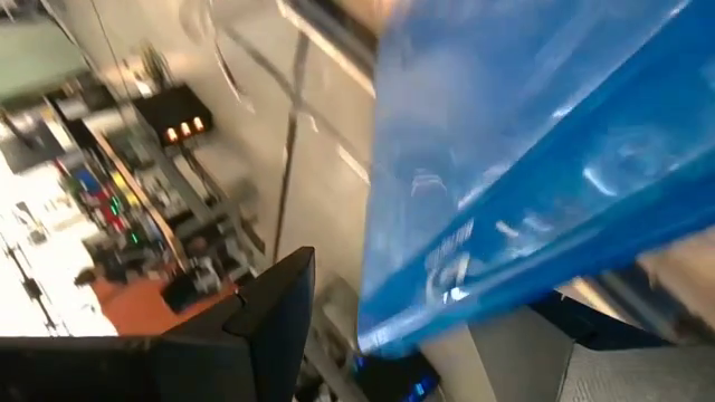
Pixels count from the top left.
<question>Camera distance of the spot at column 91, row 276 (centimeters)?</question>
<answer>319.2 cm.</answer>
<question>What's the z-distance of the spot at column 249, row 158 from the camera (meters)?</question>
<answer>2.932 m.</answer>
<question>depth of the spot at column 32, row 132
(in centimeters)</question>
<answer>331.3 cm.</answer>
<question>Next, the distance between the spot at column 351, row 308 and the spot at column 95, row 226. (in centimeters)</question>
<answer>249.5 cm.</answer>
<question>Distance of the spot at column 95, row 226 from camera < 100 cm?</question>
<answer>No.</answer>
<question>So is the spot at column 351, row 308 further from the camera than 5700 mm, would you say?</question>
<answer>No.</answer>
